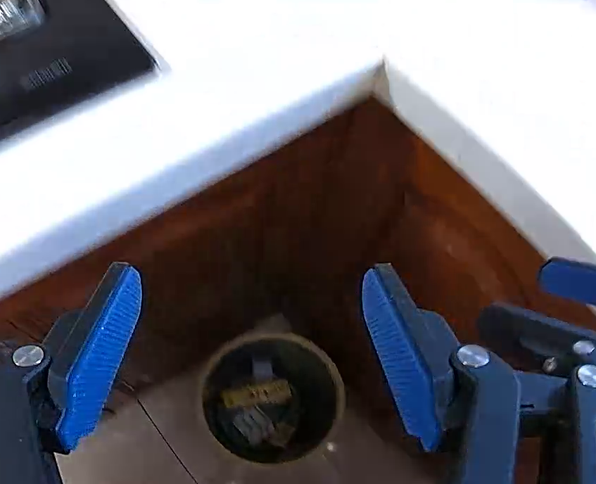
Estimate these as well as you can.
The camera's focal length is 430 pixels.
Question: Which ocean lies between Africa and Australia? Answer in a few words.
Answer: The Indian Ocean

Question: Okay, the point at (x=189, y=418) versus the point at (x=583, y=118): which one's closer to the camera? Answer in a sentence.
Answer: In the comparison between the point at (x=189, y=418) and the point at (x=583, y=118), the closer to the camera is the point at (x=583, y=118).

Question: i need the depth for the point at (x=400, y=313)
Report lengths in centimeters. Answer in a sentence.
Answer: In camera coordinates, the point at (x=400, y=313) has a depth of 9.8 centimeters.

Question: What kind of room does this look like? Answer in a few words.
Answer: A kitchen

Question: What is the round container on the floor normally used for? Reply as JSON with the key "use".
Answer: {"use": "holding trash"}

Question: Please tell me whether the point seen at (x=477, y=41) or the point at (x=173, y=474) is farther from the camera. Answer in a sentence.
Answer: Checking the point seen at (x=477, y=41) against the point at (x=173, y=474), the farther from the camera turns out to be the point at (x=173, y=474).

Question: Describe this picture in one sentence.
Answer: A gripper with blue ridged pads is held over the corner of a white countertop with brown wooden cabinets below, and a round bin with some litter in it stands on the tiled floor.

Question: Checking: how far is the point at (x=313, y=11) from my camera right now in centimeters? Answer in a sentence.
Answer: The estimated depth of the point at (x=313, y=11) from the camera is 35.9 centimeters.

